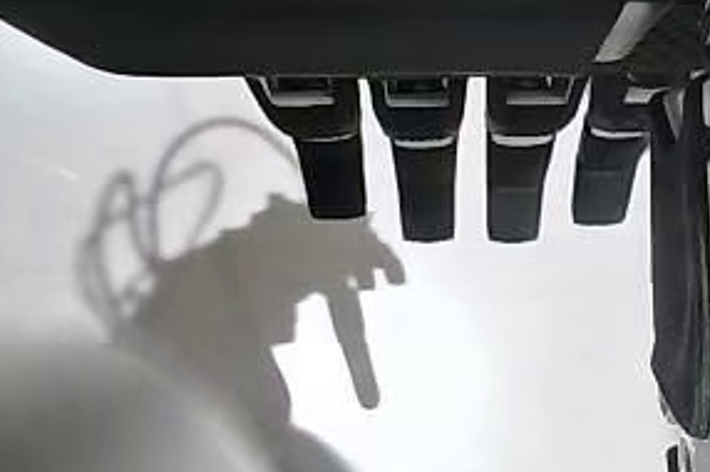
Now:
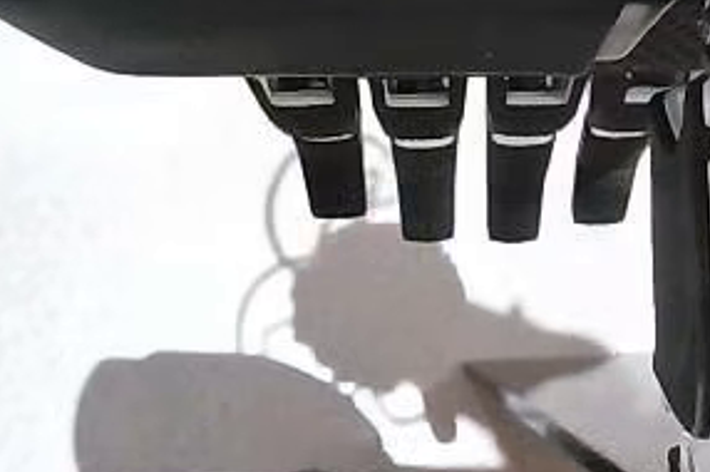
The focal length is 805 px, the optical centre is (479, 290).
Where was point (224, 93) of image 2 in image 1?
out of view
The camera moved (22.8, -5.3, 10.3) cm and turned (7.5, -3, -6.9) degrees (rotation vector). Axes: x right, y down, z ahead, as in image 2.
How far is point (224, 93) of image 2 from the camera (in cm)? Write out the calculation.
Match in image 1: out of view, so can't triangulate
Estimated depth ≈ 53.5 cm
